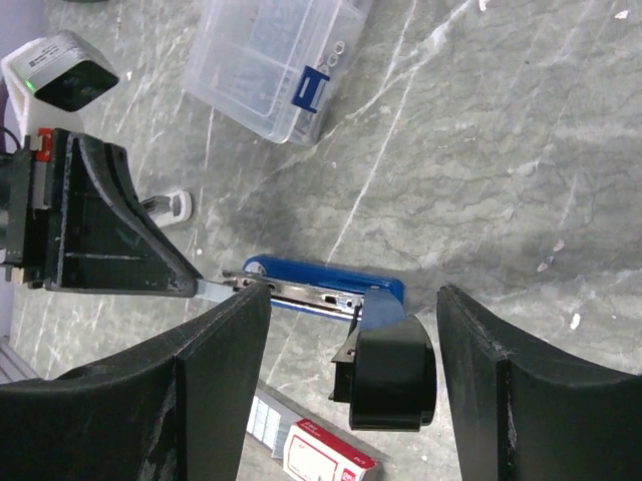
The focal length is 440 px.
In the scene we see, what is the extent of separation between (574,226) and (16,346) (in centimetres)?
85.2

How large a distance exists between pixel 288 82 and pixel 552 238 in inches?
7.49

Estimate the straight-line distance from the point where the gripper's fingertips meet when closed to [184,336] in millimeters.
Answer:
64

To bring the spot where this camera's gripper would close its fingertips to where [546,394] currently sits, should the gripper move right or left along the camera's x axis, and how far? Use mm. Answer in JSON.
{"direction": "right", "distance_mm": 19}

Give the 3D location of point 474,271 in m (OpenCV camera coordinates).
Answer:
(0.089, 0.018, 0.243)

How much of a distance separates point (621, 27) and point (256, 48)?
9.03 inches

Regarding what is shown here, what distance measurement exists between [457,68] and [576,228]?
0.390 feet

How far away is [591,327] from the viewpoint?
20.1cm

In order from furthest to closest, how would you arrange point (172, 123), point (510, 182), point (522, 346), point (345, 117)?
1. point (172, 123)
2. point (345, 117)
3. point (510, 182)
4. point (522, 346)

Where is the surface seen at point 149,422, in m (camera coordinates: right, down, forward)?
(-0.027, 0.029, 0.072)

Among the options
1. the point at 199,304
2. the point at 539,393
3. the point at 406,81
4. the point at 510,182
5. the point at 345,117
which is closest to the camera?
the point at 539,393

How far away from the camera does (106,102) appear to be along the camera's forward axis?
0.579 metres

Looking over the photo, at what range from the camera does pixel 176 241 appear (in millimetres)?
456

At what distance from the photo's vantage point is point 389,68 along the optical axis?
0.947 ft

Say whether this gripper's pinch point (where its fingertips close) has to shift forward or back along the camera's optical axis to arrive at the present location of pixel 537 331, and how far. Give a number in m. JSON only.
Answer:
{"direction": "forward", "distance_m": 0.070}

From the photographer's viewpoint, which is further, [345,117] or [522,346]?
[345,117]

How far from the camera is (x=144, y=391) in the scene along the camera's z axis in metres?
0.071

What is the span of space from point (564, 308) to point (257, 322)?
16.2 centimetres

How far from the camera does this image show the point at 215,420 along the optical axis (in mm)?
101

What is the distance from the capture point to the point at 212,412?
0.324 feet

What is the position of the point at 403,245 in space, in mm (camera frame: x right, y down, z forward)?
(54, 3, 276)

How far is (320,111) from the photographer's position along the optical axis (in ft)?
1.012

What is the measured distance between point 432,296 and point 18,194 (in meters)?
0.254

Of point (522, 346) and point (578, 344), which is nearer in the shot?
point (522, 346)

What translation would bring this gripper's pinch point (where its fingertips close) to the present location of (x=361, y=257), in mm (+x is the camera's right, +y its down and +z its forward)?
(17, -7, 150)

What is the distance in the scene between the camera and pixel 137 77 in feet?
1.721

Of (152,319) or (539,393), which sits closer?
(539,393)
